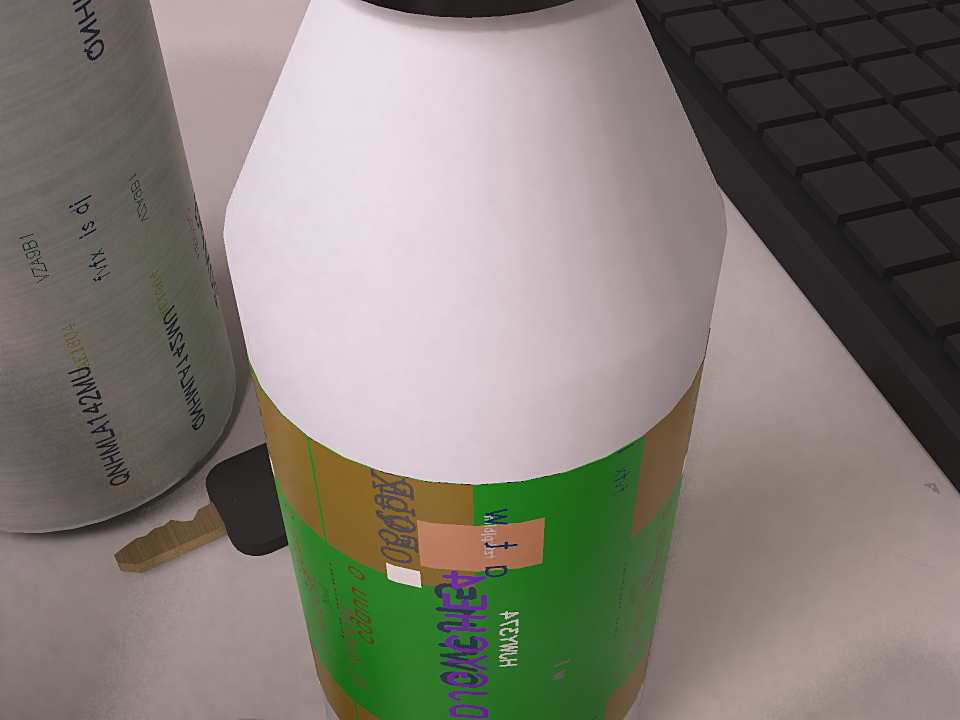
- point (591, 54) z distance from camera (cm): 9.9
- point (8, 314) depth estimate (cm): 17.4
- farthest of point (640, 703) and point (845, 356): point (845, 356)
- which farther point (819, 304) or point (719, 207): point (819, 304)
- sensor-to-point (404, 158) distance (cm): 9.9
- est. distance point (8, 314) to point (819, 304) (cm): 16.6
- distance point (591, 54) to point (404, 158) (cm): 1.9
